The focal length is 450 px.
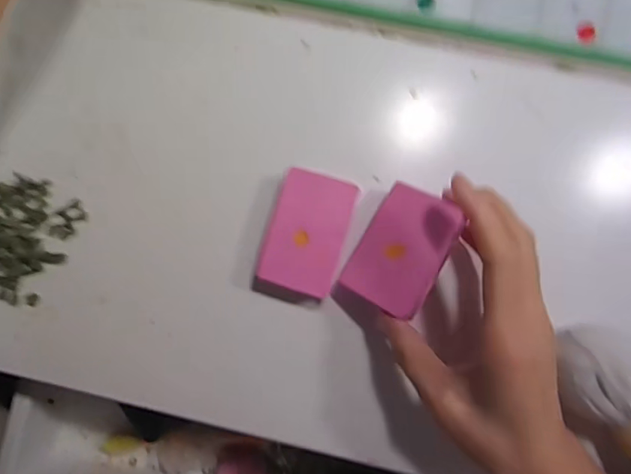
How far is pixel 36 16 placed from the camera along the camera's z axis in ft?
0.960

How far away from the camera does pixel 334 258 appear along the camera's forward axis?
0.848ft

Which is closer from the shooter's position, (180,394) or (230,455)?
(180,394)

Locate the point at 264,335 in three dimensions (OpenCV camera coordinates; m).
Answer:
(-0.031, 0.060, 0.276)

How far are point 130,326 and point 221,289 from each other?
62 mm

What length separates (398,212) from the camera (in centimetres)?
25.3

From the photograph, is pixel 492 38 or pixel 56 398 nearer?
pixel 492 38

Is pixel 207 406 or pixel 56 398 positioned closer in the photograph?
pixel 207 406

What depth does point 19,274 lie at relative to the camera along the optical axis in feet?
0.902

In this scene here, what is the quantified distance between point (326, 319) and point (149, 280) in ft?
0.372

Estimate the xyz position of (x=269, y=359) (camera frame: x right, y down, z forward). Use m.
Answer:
(-0.028, 0.075, 0.276)

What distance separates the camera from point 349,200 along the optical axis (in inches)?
10.33

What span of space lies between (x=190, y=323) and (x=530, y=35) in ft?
0.874

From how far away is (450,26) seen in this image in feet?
0.901

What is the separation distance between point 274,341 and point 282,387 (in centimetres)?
2.8

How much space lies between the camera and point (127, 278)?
0.921ft

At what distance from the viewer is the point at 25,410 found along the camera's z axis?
32.0 centimetres

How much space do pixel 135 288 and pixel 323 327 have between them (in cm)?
11.9

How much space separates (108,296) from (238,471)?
0.633 feet

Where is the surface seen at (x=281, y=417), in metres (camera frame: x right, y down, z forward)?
(-0.021, 0.109, 0.274)

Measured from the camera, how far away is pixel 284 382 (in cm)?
27.4
